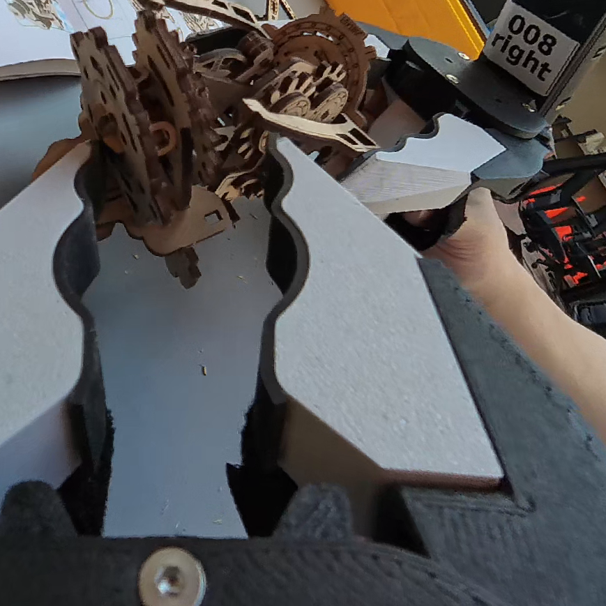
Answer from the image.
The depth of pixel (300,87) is 15.6 centimeters.
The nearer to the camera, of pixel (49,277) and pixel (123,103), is pixel (49,277).
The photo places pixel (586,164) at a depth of 314.6 centimeters.
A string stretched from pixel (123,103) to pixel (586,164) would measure 344.0 centimeters.
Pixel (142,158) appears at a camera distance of 11.4 centimeters.
